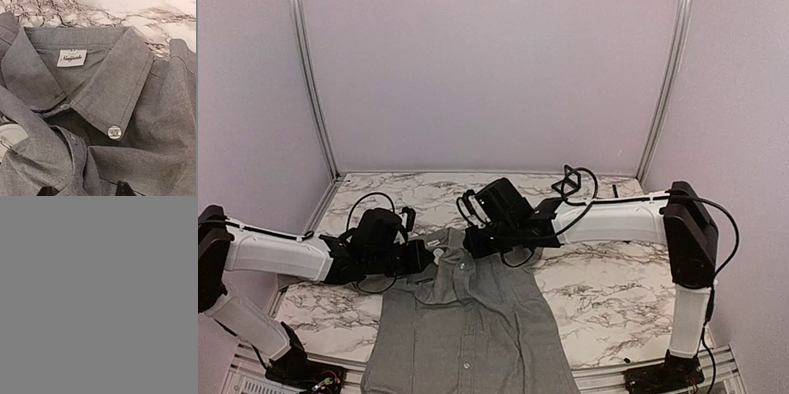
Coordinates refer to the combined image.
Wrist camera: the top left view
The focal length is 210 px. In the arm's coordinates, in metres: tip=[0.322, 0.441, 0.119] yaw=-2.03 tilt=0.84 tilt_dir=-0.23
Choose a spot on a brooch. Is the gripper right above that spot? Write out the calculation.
Brooch: pixel (7, 140)
Going straight down, the gripper lands at: (101, 183)
Offset right in the image ~ -0.066 m
Offset up in the image ~ 0.032 m
Image right, in the arm's axes = (cos(yaw), sin(yaw)) = (cos(-2.03), sin(-2.03)) = (-0.443, -0.896)
Image up, in the arm's axes = (-sin(yaw), cos(yaw)) = (0.896, -0.443)
Move = offset right * image right + offset up * image up = -0.066 * (-0.443, -0.896) + 0.032 * (0.896, -0.443) = (0.058, 0.045) m
Goal = tip + move = (0.322, 0.441) + (0.058, 0.045) = (0.380, 0.486) m
Distance to move = sqrt(0.058**2 + 0.045**2) = 0.073 m
Lined up (within 0.02 m)? 0.073 >= 0.02, so no
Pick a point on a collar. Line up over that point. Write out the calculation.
Collar: pixel (91, 87)
Going straight down, the gripper lands at: (101, 183)
Offset right in the image ~ -0.008 m
Offset up in the image ~ 0.082 m
Image right, in the arm's axes = (cos(yaw), sin(yaw)) = (cos(-2.03), sin(-2.03)) = (-0.443, -0.896)
Image up, in the arm's axes = (-sin(yaw), cos(yaw)) = (0.896, -0.443)
Move = offset right * image right + offset up * image up = -0.008 * (-0.443, -0.896) + 0.082 * (0.896, -0.443) = (0.077, -0.029) m
Goal = tip + move = (0.322, 0.441) + (0.077, -0.029) = (0.399, 0.412) m
Distance to move = sqrt(0.077**2 + (-0.029)**2) = 0.082 m
Lined up already (within 0.02 m)? 0.082 >= 0.02, so no
